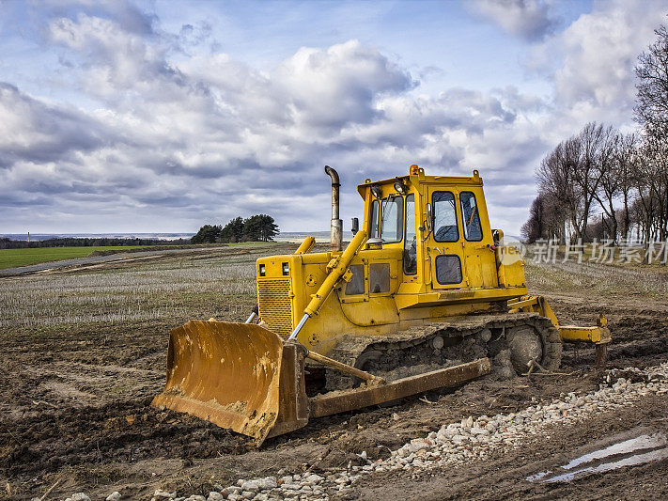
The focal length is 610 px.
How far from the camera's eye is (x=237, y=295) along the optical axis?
22.8 metres

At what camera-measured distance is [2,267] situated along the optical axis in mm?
49478

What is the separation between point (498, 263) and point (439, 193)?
1.52 meters

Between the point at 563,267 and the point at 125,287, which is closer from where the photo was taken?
the point at 125,287

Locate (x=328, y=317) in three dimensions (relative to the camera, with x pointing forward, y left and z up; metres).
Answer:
(8.33, 0.08, -0.91)

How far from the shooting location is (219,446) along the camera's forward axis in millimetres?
6724

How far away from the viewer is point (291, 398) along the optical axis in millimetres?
6900

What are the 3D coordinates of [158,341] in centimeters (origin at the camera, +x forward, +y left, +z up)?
(1362, 394, -205)

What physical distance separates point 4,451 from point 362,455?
3.99 metres

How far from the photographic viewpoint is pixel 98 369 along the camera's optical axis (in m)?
11.1

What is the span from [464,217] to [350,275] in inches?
81.2

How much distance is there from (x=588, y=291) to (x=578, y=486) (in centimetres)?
1988

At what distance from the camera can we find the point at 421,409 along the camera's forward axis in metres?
7.76

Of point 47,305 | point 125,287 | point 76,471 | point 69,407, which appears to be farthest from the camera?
point 125,287

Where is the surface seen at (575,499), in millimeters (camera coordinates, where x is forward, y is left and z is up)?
(5085, -2016, -2079)

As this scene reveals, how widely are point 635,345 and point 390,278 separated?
6.30 meters

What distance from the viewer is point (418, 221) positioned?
8702 millimetres

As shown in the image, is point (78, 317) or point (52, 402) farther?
point (78, 317)

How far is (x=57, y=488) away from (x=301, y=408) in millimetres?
2592

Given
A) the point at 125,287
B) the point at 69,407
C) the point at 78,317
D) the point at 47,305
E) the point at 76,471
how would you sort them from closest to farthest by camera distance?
the point at 76,471, the point at 69,407, the point at 78,317, the point at 47,305, the point at 125,287

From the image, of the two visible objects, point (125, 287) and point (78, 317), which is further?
point (125, 287)

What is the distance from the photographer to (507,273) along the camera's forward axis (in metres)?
9.44

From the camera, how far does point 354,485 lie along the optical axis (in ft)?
17.9
